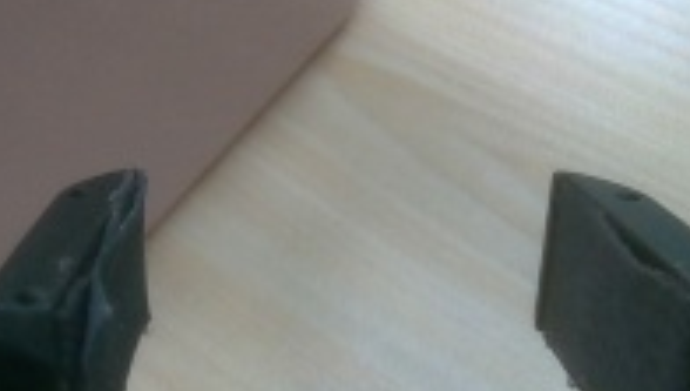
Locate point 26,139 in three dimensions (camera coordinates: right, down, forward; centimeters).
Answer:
(-5.1, -0.9, 11.8)

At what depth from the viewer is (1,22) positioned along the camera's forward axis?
3.71 inches

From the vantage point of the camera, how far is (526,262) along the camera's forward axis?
0.575ft

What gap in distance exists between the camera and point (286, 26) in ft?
0.603

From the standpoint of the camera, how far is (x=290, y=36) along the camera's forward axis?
18.7 cm

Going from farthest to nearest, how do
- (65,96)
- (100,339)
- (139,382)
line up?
1. (139,382)
2. (65,96)
3. (100,339)

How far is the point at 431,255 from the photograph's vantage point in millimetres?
176

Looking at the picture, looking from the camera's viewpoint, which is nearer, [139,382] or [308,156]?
[139,382]

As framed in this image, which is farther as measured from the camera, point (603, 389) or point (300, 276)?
point (300, 276)

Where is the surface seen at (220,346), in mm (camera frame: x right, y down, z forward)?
(-27, 32, 163)

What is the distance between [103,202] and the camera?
3.44 inches

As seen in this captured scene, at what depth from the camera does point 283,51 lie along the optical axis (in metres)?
0.187

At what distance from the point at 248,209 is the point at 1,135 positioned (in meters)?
0.076

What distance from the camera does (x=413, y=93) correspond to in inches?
7.82

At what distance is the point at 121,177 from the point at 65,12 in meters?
0.030

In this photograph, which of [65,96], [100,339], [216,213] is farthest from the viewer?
[216,213]

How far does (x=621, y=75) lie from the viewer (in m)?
0.203

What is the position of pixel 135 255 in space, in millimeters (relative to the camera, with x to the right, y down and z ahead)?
(-25, 7, 91)

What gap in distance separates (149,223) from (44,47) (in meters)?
0.071

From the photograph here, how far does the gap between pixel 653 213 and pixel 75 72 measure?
8.7 cm

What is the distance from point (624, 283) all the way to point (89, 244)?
5.7 cm

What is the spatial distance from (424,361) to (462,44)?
89 millimetres

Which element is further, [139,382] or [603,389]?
[139,382]
